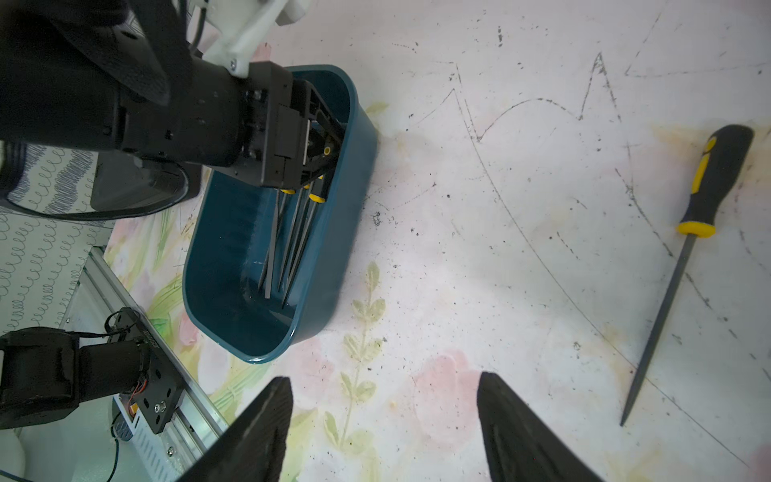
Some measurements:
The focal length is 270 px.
How far away is the loose file seen at (x=684, y=250) from the hand's fingertips (cm)?
Answer: 20 cm.
